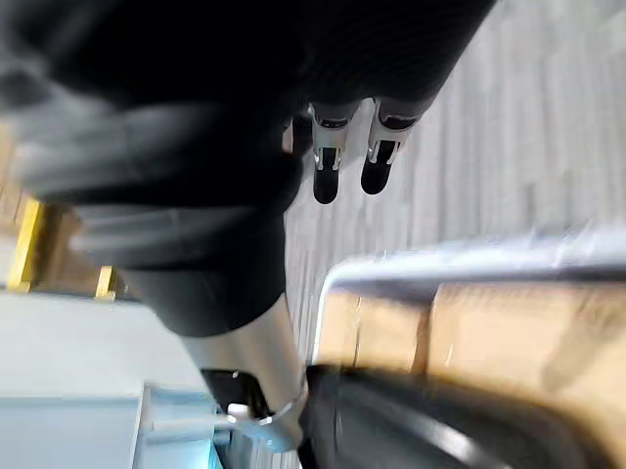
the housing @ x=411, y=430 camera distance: 25.5 centimetres
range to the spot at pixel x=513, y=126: 64.9 centimetres
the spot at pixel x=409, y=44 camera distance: 6.5 centimetres
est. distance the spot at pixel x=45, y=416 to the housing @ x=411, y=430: 233.6 centimetres
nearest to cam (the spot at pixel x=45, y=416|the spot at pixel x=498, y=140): the spot at pixel x=498, y=140
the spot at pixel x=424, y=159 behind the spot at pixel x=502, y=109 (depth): 18.9 centimetres
